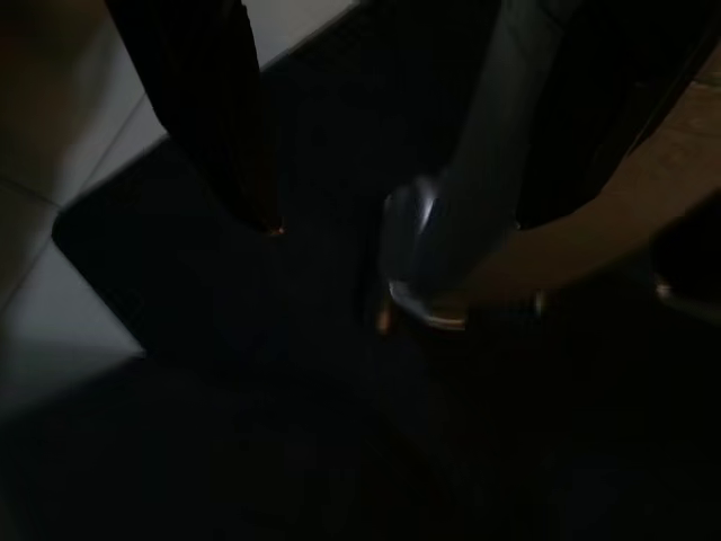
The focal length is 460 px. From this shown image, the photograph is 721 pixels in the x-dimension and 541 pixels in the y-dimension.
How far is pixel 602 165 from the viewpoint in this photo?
0.081 meters

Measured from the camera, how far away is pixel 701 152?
0.125 m

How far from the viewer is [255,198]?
91mm

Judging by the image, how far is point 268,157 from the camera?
0.314 ft

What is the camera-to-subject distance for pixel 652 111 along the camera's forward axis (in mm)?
70

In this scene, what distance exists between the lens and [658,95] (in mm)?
67

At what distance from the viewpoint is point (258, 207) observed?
94 mm

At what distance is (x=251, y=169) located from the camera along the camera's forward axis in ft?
0.288
